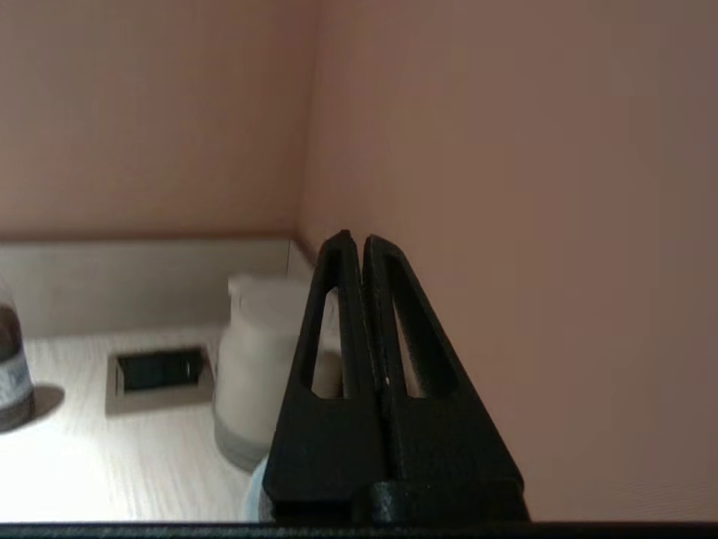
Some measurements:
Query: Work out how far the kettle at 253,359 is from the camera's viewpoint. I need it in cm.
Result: ~47.3 cm.
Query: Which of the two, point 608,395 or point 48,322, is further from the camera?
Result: Point 48,322.
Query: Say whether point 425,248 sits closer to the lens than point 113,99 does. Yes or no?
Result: Yes.
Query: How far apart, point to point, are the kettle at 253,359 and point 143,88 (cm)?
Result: ~36.7 cm.
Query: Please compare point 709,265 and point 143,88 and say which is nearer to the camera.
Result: Point 709,265.
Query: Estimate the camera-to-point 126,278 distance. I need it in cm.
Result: ~66.2 cm.
